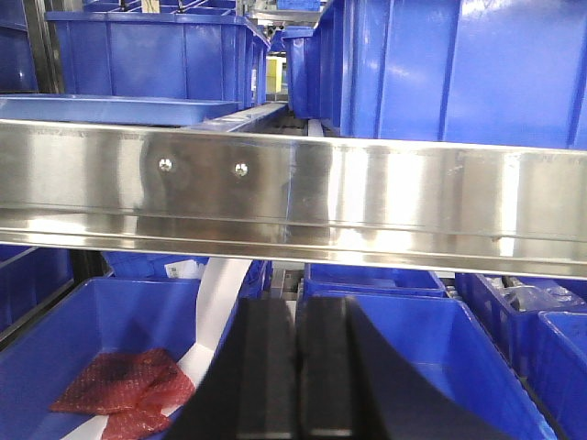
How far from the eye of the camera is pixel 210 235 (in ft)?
1.159

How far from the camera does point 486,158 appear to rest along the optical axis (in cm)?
32.8

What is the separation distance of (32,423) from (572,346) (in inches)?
36.08

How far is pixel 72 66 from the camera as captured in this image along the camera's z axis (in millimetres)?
804

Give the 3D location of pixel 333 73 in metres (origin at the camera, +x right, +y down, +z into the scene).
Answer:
(0.048, -0.155, 0.534)

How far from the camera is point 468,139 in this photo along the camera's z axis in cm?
43.2

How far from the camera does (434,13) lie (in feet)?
1.334

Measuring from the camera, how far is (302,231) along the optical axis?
35.0 centimetres

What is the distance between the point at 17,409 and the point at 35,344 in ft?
0.338

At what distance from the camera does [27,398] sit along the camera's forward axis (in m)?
0.751

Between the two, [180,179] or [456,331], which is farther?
[456,331]

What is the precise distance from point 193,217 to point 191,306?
64.0cm

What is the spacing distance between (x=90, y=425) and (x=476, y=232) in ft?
2.343

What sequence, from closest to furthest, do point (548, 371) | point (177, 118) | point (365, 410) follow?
point (365, 410), point (177, 118), point (548, 371)

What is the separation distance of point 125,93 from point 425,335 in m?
0.765

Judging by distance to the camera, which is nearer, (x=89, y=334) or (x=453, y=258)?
(x=453, y=258)

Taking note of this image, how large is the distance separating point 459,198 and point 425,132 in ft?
0.384

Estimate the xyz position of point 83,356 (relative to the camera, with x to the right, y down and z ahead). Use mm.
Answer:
(-422, 307, 910)

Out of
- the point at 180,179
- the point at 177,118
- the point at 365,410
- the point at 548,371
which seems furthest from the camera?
the point at 548,371

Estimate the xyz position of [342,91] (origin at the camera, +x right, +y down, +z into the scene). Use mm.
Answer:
(50, -113, 449)

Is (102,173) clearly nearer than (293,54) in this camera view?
Yes

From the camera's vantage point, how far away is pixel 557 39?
0.400 m

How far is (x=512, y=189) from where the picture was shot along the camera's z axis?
33.5cm
